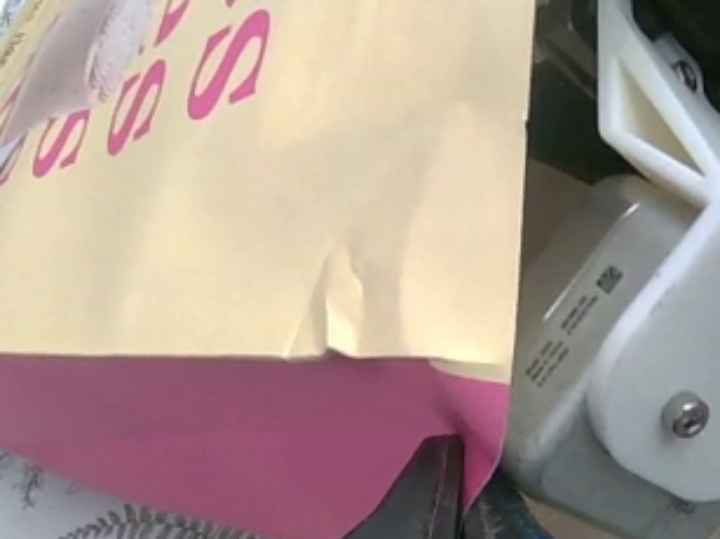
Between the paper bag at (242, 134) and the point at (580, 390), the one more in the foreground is the point at (580, 390).
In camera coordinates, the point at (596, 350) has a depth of 4.1 in.
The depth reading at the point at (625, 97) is 4.6 in.
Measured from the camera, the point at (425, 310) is 4.4 in away.
